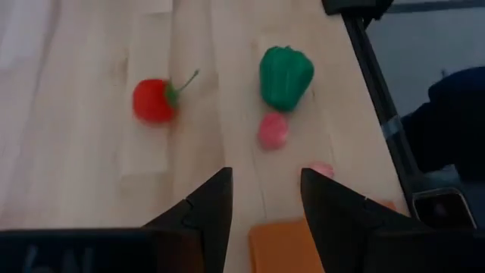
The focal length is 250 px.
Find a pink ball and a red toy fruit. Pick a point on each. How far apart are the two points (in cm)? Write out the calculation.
Pink ball: at (273, 126), depth ≈ 21.4 cm
Red toy fruit: at (155, 94), depth ≈ 21.1 cm
Offset across the image ≈ 10.6 cm
Depth offset = 21.4 - 21.1 = 0.3 cm
Straight-line distance = sqrt(offset across the image^2 + depth offset^2) = sqrt(10.6^2 + 0.3^2) = 10.6 cm
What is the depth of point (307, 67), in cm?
21.1
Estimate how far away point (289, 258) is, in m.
0.168
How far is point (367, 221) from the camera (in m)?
0.061
